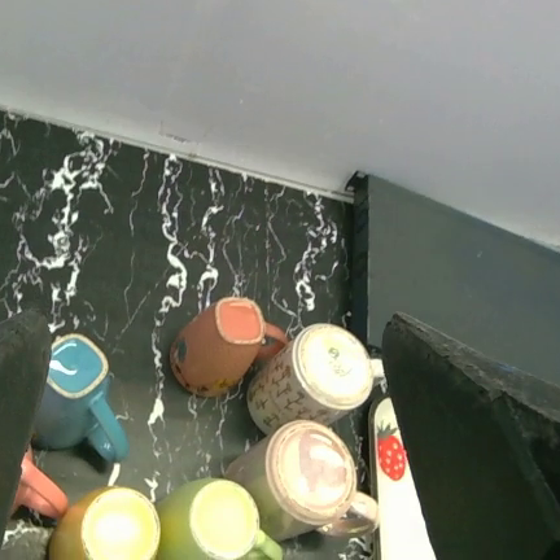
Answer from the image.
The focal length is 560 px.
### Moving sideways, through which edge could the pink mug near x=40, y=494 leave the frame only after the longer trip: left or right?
right

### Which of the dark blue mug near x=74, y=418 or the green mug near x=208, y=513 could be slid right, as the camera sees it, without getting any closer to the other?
the green mug

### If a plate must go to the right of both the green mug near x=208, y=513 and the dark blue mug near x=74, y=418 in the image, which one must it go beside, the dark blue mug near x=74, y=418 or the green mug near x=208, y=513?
the green mug

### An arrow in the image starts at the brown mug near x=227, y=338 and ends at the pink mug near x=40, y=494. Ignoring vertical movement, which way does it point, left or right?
left

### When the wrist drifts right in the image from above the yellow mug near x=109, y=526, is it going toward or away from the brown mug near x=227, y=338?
toward

